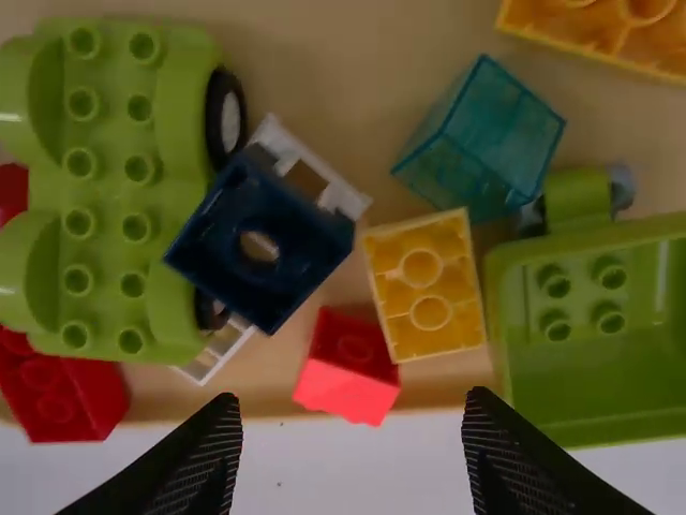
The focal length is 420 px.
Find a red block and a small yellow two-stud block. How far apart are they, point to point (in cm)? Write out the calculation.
Red block: pixel (348, 370), depth: about 13.4 cm
Small yellow two-stud block: pixel (426, 284), depth: about 12.7 cm
Offset in the image plane: about 3.6 cm
Depth offset = 13.4 - 12.7 = 0.7 cm
Total distance = sqrt(offset in the image plane^2 + depth offset^2) = sqrt(3.6^2 + 0.7^2) = 3.7 cm
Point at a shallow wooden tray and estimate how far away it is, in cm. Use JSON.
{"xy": [322, 54], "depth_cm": 12.6}
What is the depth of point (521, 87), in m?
0.11
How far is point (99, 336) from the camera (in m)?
0.12
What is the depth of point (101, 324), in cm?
12.3
